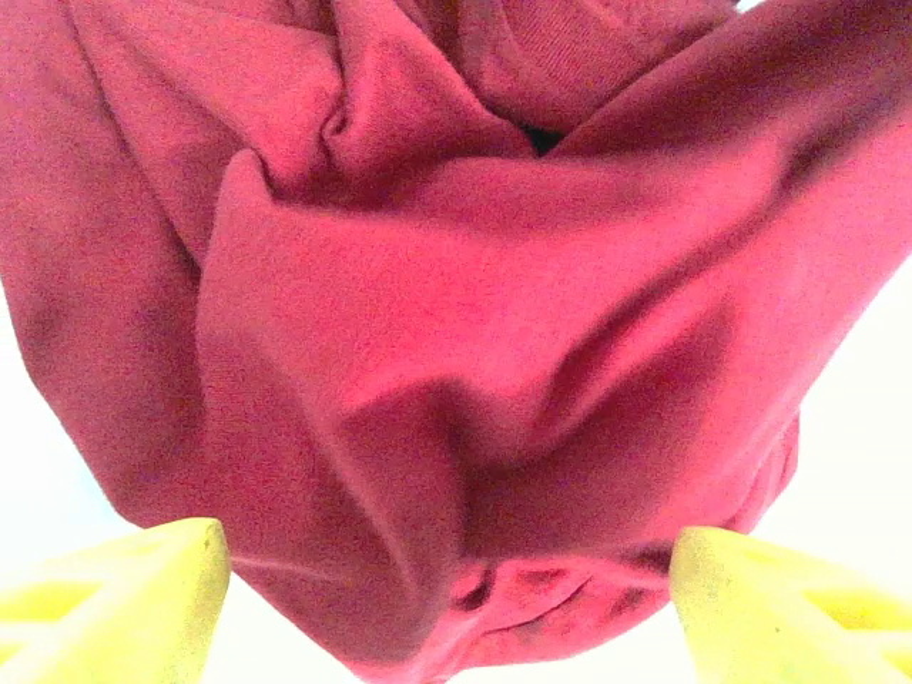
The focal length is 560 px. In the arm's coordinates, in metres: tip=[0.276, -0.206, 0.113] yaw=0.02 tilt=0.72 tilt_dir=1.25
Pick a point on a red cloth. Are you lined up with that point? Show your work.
Red cloth: at (334, 317)
Going straight down, the gripper lands at: (402, 527)
Gap right in the image ≈ -0.019 m
Gap up in the image ≈ 0.046 m
Image right, in the arm's axes = (cos(yaw), sin(yaw)) = (cos(0.02), sin(0.02)) = (1.000, 0.020)
Image up, in the arm's axes = (-sin(yaw), cos(yaw)) = (-0.020, 1.000)
Move = gap right × image right + gap up × image up = -0.019 × (1.000, 0.020) + 0.046 × (-0.020, 1.000) = (-0.020, 0.046) m
Goal = tip + move = (0.276, -0.206) + (-0.020, 0.046) = (0.256, -0.160) m
Length of the move = √((-0.020)² + 0.046²) = 0.050 m
Lined up (within 0.02 m)? 0.050 ≥ 0.02, so no
